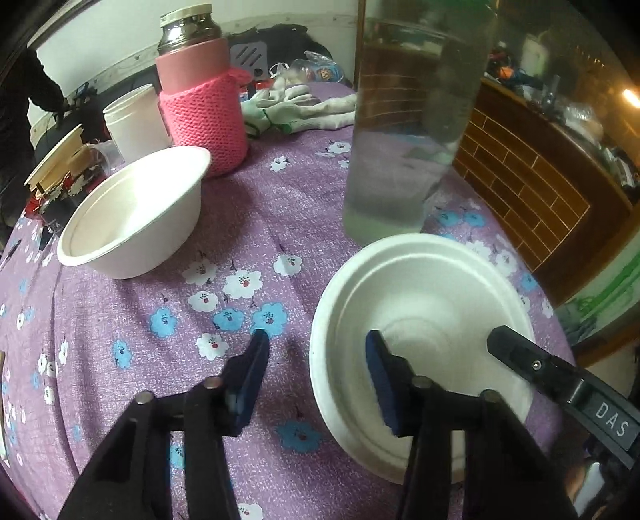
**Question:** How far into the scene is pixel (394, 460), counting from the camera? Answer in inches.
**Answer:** 2.9 in, roughly.

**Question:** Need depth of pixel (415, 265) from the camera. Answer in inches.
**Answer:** 5.3 in from the camera.

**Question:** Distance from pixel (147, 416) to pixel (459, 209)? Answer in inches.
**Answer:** Just about 9.8 in.

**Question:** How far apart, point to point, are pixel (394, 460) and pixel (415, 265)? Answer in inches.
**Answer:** Best guess: 4.1 in.

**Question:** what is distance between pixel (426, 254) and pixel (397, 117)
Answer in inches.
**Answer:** Straight line: 3.1 in.

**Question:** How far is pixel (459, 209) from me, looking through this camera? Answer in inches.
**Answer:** It's roughly 7.5 in from the lens.

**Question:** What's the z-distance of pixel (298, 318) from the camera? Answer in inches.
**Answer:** The depth is 5.9 in.

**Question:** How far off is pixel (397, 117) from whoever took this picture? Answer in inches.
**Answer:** It's about 4.0 in away.

